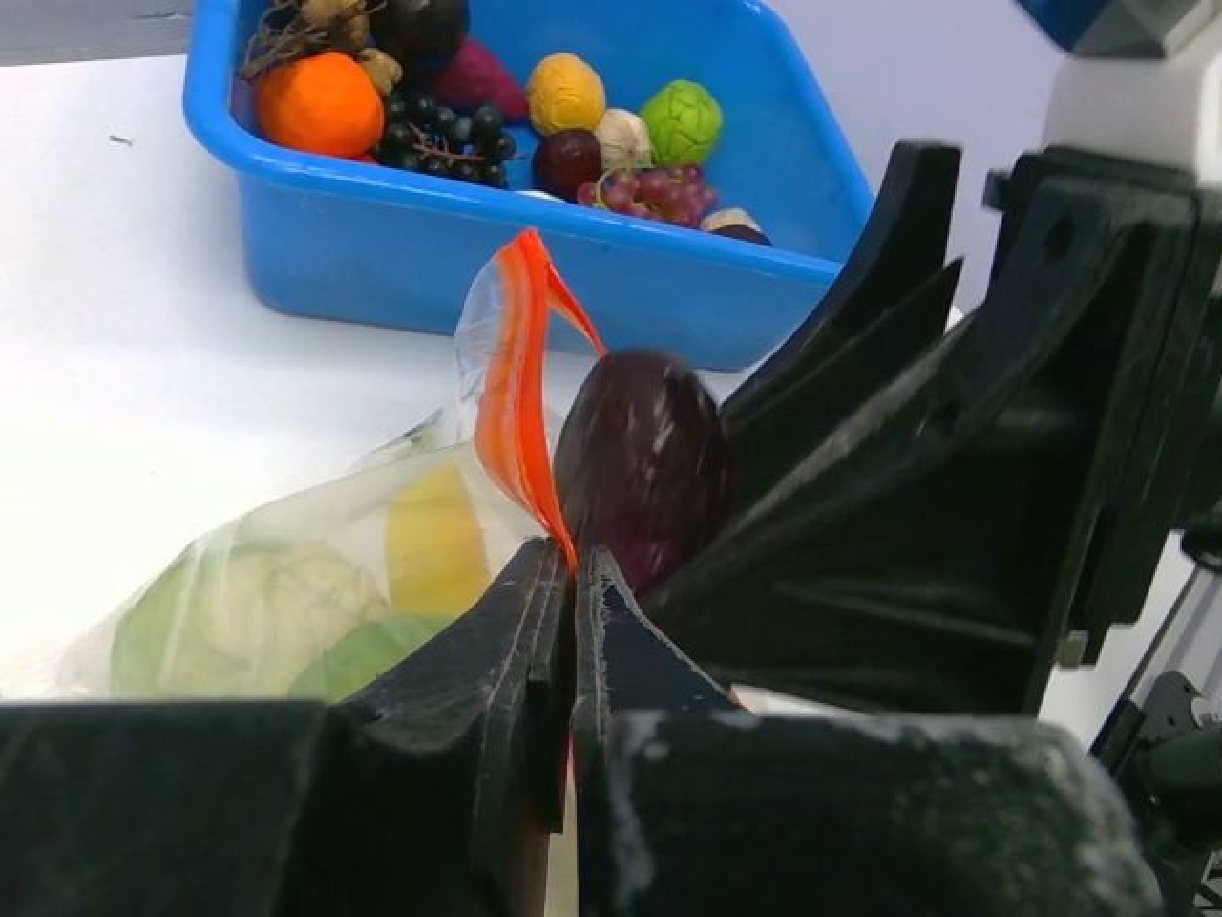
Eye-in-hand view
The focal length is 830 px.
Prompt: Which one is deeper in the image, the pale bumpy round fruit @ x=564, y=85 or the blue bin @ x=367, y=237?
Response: The pale bumpy round fruit, I'd say.

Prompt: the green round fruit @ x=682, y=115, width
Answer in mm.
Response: It's about 56 millimeters across.

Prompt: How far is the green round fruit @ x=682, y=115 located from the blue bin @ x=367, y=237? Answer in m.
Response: I get 0.320 meters.

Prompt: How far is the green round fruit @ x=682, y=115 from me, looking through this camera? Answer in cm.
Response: Approximately 61.7 centimeters.

